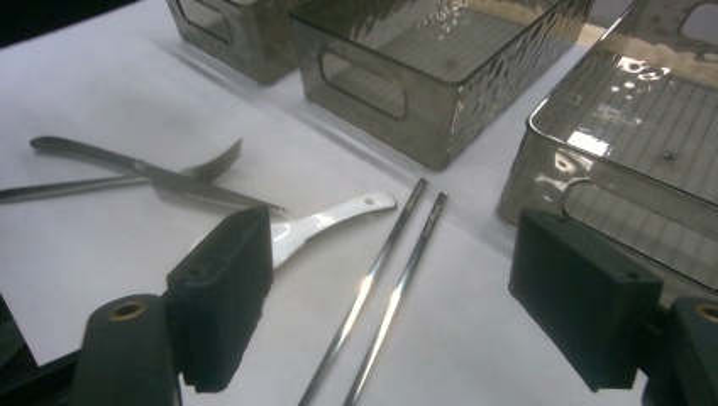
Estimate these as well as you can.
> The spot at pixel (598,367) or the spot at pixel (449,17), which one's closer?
the spot at pixel (598,367)
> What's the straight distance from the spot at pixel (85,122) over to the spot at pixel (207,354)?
350 mm
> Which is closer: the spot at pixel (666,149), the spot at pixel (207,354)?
the spot at pixel (207,354)
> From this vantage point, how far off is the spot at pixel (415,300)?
213 mm
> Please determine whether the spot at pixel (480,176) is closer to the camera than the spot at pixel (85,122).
yes
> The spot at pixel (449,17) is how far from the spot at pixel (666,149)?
255 mm
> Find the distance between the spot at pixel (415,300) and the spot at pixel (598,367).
147 mm
